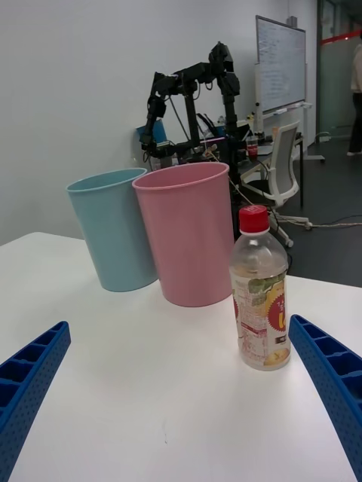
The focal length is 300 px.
How wide is the bottle located at [260, 302] from the gripper's point of view in cm? Digits only. -> 6.0
Say the depth of the bottle located at [260, 302]. I need it in cm. Digits only. -> 33.4
